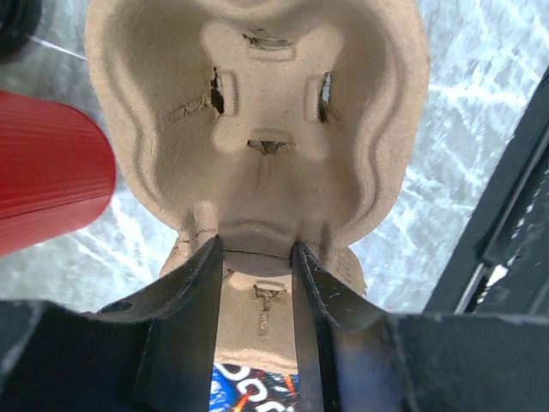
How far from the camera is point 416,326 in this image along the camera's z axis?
3.3cm

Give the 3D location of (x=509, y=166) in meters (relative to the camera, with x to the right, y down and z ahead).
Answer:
(0.194, -0.034, 0.272)

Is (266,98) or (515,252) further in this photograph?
(515,252)

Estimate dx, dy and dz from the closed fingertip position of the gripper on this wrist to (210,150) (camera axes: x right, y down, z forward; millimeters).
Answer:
(-22, -44, 2)

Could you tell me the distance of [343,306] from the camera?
0.08 metres

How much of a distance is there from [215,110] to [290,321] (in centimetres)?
11.2

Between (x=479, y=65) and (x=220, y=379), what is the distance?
323 millimetres

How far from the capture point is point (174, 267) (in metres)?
0.16

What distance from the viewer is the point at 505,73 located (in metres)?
0.26

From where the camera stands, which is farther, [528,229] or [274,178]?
[528,229]

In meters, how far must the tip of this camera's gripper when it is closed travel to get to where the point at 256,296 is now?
0.04

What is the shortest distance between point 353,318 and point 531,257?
291 mm

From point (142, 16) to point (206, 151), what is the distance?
0.06 meters

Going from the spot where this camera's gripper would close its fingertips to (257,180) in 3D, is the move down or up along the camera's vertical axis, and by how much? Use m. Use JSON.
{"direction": "up", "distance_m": 0.030}

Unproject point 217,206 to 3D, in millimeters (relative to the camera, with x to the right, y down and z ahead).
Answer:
(-24, -1, 145)

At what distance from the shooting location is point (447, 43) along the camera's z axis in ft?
0.84

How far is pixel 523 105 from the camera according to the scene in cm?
26.2

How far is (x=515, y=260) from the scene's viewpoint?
28.0cm

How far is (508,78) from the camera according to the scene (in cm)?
25.9

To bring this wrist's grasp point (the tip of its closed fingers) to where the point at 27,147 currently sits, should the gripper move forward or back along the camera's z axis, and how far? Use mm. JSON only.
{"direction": "forward", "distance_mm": 31}

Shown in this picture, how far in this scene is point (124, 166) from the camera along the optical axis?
12.5 cm

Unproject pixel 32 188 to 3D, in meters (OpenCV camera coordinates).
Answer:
(-0.131, -0.011, 0.180)

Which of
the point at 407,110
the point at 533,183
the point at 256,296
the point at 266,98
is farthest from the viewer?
the point at 533,183

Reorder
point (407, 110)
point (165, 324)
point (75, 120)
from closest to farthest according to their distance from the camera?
point (165, 324)
point (407, 110)
point (75, 120)

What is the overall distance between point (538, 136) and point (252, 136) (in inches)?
9.97

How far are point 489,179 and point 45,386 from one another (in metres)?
0.31
